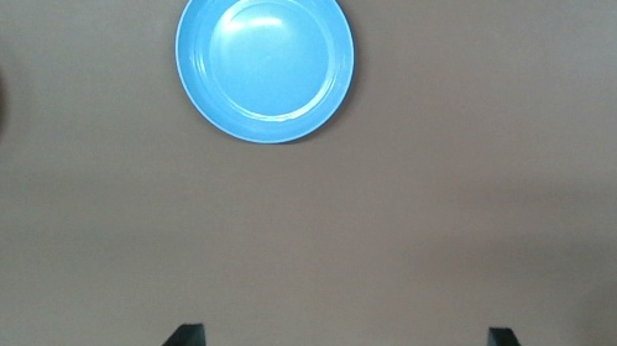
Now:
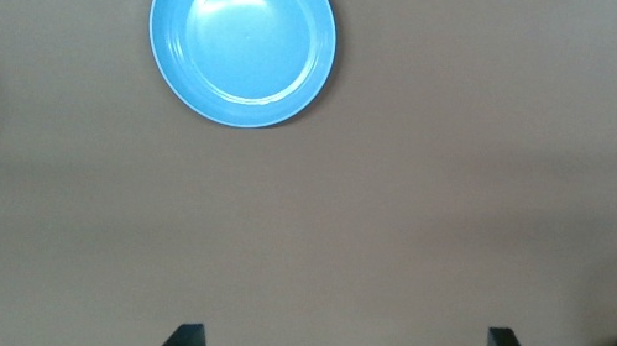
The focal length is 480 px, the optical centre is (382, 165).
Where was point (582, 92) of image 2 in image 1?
[589, 120]
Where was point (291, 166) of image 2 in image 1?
[304, 182]
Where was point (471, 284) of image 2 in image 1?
[476, 305]
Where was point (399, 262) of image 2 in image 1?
[406, 281]
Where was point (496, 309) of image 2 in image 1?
hidden
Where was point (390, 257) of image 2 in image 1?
[396, 275]
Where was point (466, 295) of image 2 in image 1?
[470, 316]
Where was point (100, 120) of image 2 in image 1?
[121, 131]
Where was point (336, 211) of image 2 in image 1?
[346, 228]
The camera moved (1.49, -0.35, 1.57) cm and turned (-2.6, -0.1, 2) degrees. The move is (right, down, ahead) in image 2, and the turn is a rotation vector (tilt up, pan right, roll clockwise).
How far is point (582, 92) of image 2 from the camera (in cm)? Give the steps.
In image 1: (589, 120)
Lens distortion: small
Corrected for the turn = (589, 120) rotated by (2.6, 0.1, -2) degrees = (589, 91)
Parallax in x = 589 - 582 = 7 px, too small to triangulate
Estimated depth ~ 56.1 cm
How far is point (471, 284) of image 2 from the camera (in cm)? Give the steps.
In image 1: (476, 305)
Lens distortion: small
Corrected for the turn = (476, 305) rotated by (2.6, 0.1, -2) degrees = (480, 278)
Parallax in x = 480 - 471 = 9 px, too small to triangulate
Estimated depth ~ 61.6 cm
